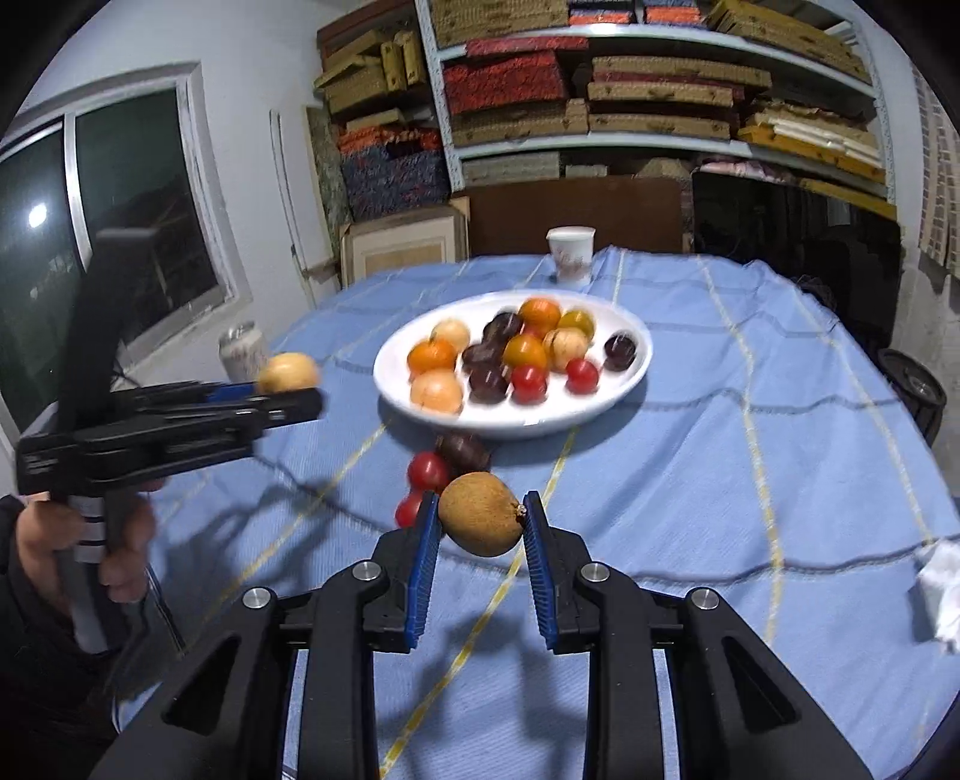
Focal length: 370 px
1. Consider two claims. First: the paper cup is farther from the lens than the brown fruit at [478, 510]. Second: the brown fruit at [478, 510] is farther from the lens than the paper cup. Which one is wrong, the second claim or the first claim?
the second claim
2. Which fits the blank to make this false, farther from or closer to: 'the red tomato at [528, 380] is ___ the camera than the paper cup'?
farther from
